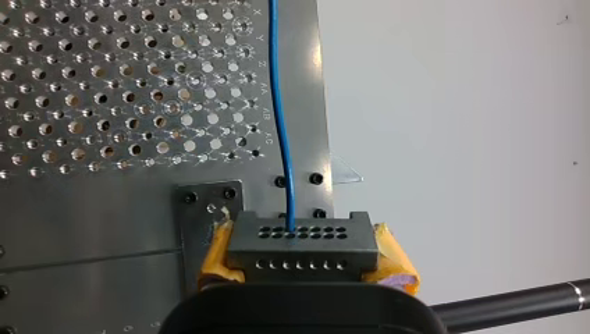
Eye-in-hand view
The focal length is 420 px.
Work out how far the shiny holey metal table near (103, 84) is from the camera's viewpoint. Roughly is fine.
Roughly 31 cm
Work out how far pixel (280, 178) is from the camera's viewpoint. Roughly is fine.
Roughly 34 cm
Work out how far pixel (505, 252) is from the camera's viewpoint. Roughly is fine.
Roughly 42 cm
